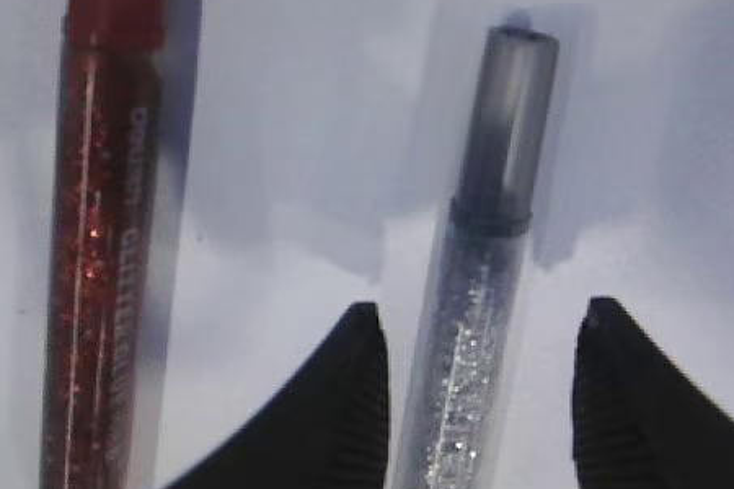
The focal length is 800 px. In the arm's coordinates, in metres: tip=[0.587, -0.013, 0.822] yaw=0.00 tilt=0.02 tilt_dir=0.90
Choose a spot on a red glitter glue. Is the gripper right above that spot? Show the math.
Red glitter glue: pixel (105, 204)
Going straight down, the gripper lands at: (474, 270)
Offset right in the image ≈ -0.058 m
Offset up in the image ≈ 0.013 m
Image right, in the arm's axes = (cos(yaw), sin(yaw)) = (cos(0.00), sin(0.00)) = (1.000, 0.000)
Image up, in the arm's axes = (-sin(yaw), cos(yaw)) = (0.000, 1.000)
Move = offset right * image right + offset up * image up = -0.058 * (1.000, 0.000) + 0.013 * (0.000, 1.000) = (-0.058, 0.013) m
Goal = tip + move = (0.587, -0.013) + (-0.058, 0.013) = (0.529, 0.000) m
Length of the move = sqrt((-0.058)^2 + 0.013^2) = 0.059 m
Lined up (within 0.02 m)? 0.059 >= 0.02, so no
